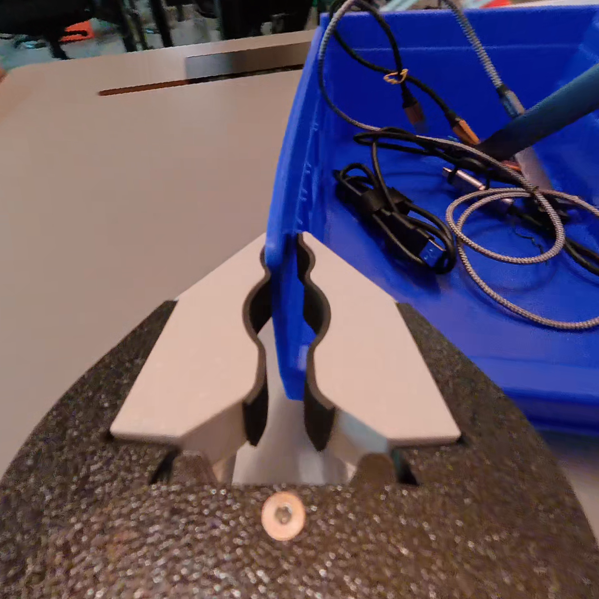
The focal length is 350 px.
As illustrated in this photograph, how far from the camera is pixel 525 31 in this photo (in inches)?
10.63

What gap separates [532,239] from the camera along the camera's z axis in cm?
24.7

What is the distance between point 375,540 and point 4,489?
2.28 inches

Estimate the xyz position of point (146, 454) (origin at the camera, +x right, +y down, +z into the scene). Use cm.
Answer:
(-2.7, 2.6, 6.3)

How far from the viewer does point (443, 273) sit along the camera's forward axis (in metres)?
0.22

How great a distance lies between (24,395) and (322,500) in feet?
0.67

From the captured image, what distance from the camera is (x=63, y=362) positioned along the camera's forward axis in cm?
20.2

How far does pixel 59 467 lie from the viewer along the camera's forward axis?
2.37 inches

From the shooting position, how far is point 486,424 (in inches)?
2.75

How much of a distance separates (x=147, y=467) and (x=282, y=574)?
0.091 ft

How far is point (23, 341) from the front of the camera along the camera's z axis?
21.1cm

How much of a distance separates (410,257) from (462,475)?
175 mm

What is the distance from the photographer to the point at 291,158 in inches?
5.66

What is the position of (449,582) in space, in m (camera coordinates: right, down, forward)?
(0.018, 0.035, 0.048)

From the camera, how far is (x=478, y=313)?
0.699 feet

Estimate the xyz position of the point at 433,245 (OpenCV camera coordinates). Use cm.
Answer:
(8.2, -3.4, 21.8)
